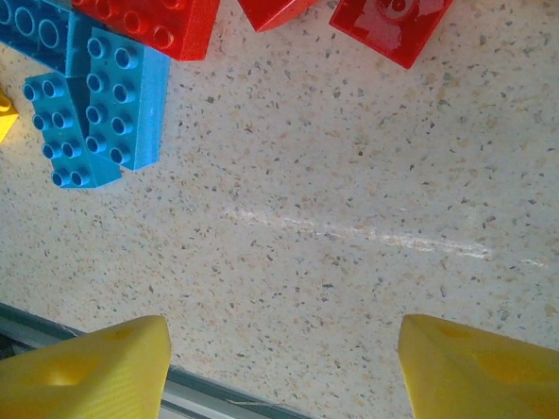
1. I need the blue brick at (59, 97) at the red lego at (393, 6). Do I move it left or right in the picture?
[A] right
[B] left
[A] right
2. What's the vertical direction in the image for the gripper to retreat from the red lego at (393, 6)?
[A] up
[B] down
[B] down
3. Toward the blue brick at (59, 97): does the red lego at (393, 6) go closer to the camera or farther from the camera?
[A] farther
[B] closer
[A] farther
